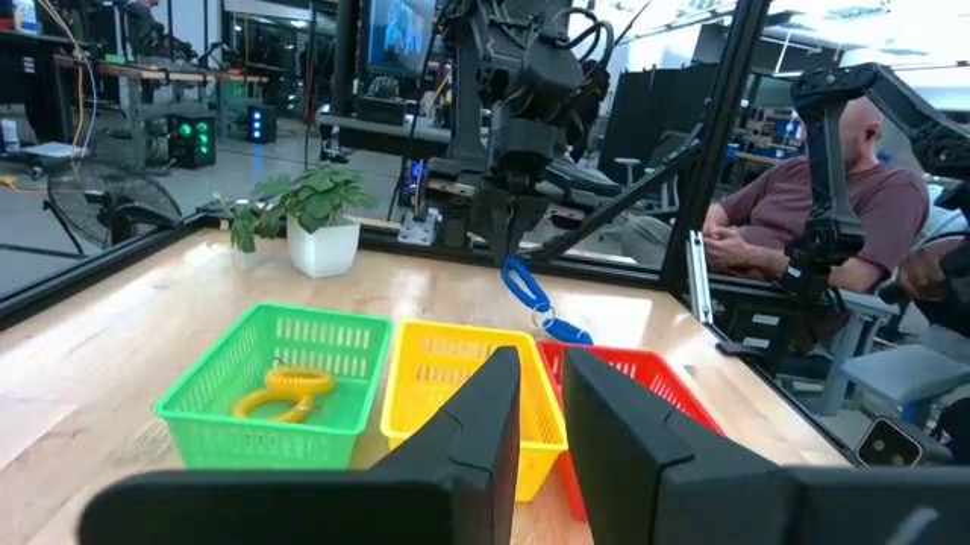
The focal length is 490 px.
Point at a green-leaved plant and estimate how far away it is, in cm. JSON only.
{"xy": [314, 197], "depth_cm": 54.5}
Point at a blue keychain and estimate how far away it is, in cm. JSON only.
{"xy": [570, 332], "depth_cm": 54.5}
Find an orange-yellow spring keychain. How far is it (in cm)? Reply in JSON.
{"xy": [294, 383], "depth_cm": 36.3}
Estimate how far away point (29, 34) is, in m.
3.107
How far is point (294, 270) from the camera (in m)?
0.618
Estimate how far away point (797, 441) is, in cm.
44.1
